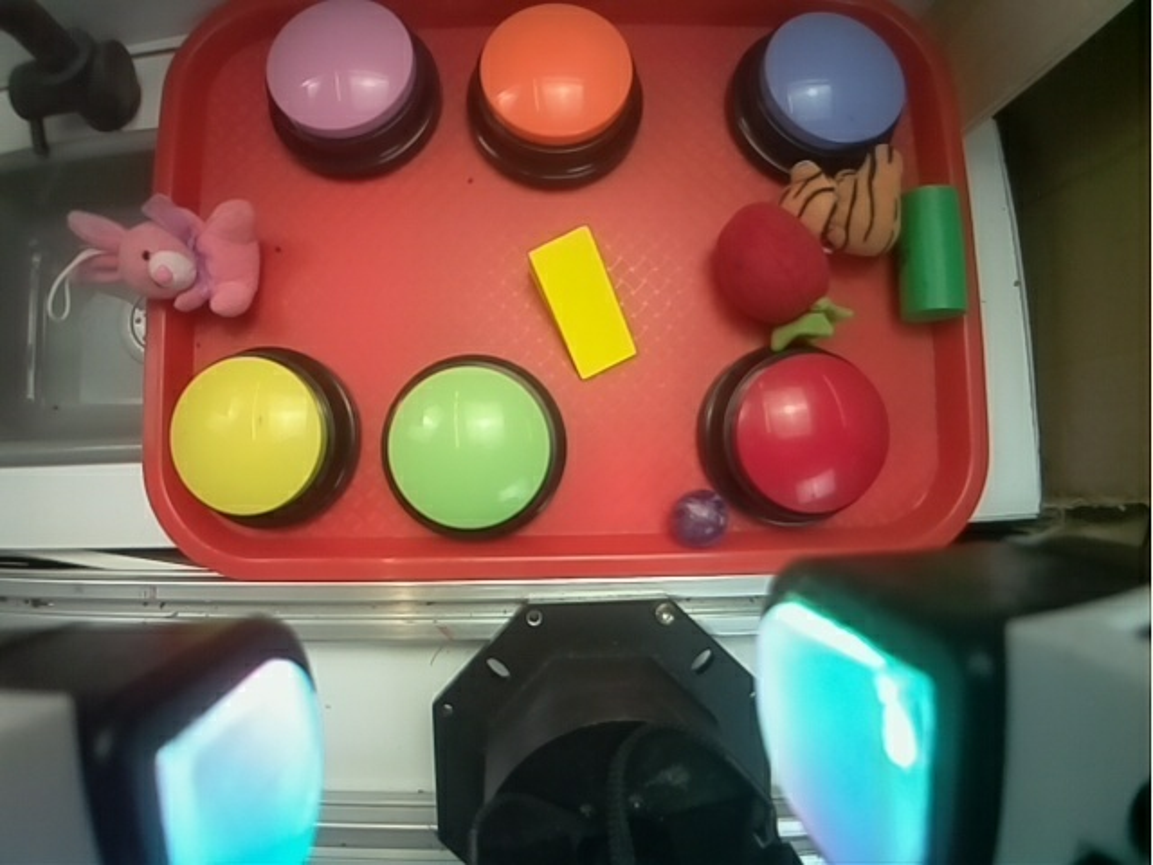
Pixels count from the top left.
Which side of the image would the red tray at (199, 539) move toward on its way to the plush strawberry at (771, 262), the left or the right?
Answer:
right
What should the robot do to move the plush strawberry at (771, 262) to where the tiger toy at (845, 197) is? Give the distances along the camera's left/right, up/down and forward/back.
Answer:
right by 3.7 cm, up by 3.2 cm, forward by 0.5 cm
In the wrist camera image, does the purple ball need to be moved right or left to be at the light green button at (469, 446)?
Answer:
left
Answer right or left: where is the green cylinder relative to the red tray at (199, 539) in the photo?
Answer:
right
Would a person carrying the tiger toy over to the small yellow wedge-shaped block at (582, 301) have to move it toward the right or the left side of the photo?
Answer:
left
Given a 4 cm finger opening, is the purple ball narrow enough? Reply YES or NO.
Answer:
YES
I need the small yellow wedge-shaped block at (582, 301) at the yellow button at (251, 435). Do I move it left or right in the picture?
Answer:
left
